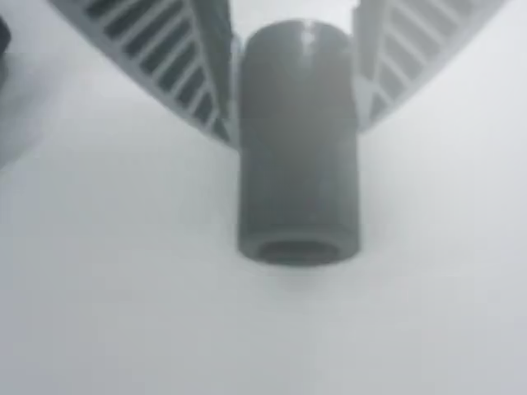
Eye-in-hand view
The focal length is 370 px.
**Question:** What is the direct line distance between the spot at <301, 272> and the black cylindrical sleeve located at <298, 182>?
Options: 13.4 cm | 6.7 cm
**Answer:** 6.7 cm

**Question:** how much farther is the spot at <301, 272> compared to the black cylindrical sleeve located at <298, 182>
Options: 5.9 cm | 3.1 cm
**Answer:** 5.9 cm

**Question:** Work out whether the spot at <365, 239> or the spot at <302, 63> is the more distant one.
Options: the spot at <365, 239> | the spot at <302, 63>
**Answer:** the spot at <365, 239>

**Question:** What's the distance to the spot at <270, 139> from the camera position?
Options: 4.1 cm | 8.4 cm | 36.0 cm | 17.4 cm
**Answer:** 8.4 cm

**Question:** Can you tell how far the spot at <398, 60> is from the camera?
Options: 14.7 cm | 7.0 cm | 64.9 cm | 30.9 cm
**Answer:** 7.0 cm

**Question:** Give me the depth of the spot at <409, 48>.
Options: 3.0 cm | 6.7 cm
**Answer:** 6.7 cm

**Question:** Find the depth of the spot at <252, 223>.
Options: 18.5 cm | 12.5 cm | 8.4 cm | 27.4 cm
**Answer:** 8.4 cm

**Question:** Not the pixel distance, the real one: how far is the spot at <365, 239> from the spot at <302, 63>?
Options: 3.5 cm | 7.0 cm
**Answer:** 7.0 cm

